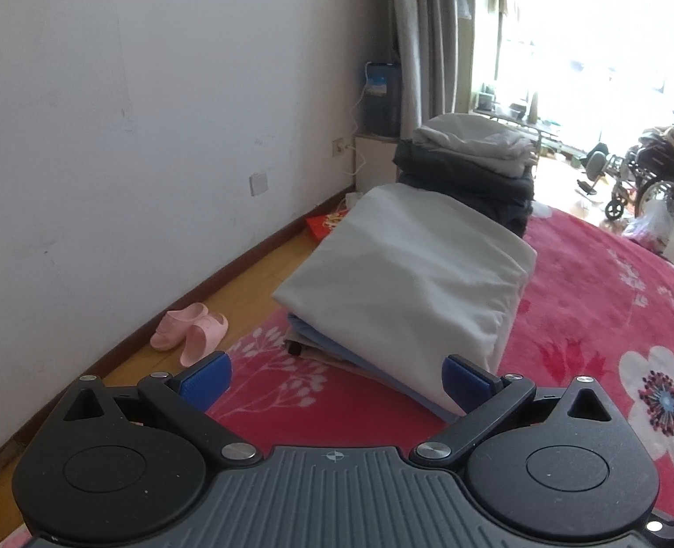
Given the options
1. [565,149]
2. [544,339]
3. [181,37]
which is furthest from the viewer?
[565,149]

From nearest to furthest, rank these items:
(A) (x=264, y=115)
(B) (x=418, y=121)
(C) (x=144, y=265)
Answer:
(C) (x=144, y=265), (A) (x=264, y=115), (B) (x=418, y=121)

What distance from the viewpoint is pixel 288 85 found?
1.12 m

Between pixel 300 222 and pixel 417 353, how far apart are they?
127.3 centimetres

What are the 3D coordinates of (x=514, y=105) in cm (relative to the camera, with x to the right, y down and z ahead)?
(113.9, -108.9, 167.7)

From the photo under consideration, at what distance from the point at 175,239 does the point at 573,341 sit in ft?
3.68

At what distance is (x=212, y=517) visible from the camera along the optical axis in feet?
0.14

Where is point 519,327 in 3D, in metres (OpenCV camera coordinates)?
(0.271, 0.079, 0.427)

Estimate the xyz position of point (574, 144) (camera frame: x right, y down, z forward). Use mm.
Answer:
(2308, -1266, 2371)

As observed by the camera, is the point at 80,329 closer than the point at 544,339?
No

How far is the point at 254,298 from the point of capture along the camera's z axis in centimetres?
119.6

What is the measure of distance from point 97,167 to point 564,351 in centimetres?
111.1

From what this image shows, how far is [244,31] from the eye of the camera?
2.794 ft

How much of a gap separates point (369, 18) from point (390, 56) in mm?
242

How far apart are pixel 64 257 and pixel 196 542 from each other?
1.00 metres

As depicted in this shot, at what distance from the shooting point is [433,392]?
299mm

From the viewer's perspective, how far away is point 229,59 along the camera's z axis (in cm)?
87.3

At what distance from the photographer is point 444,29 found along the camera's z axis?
1.20m

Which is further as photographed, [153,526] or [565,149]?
[565,149]

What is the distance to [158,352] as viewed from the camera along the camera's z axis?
1.00m

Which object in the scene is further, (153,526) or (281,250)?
(281,250)

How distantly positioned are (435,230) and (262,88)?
37.96 inches

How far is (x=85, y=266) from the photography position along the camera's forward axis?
756 mm
